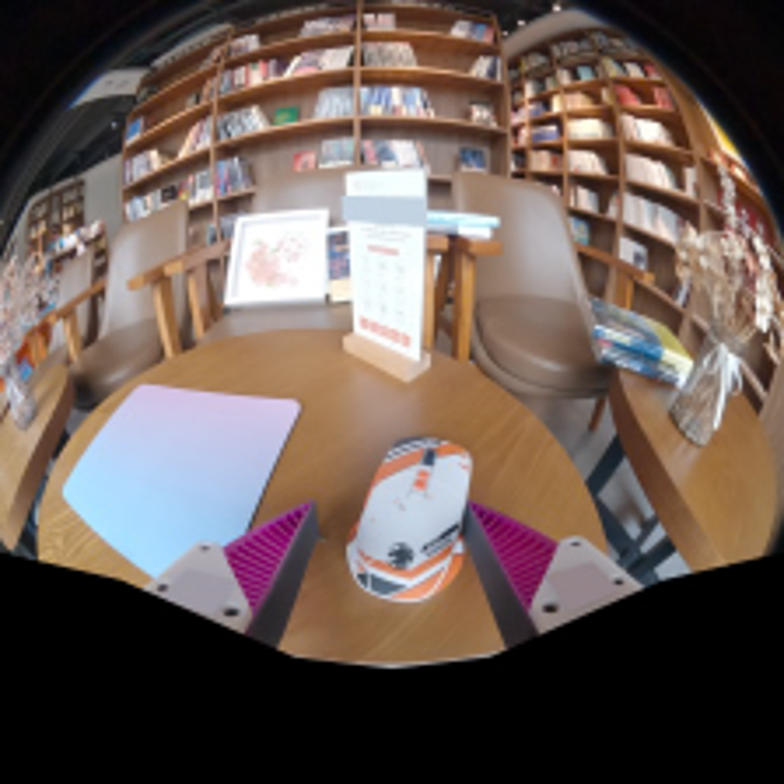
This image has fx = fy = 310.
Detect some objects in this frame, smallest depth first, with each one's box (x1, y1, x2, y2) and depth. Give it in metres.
- pink blue mouse pad: [63, 385, 301, 578]; 0.213 m
- book: [588, 298, 693, 374]; 0.378 m
- white framed picture: [224, 210, 329, 308]; 0.755 m
- book: [326, 228, 354, 301]; 0.761 m
- brown leather chair: [452, 172, 609, 399]; 0.761 m
- brown leather chair: [200, 168, 354, 343]; 0.768 m
- book: [318, 136, 354, 168]; 1.256 m
- book: [458, 147, 486, 172]; 1.378 m
- book: [294, 150, 318, 172]; 1.430 m
- book: [567, 217, 592, 245]; 2.083 m

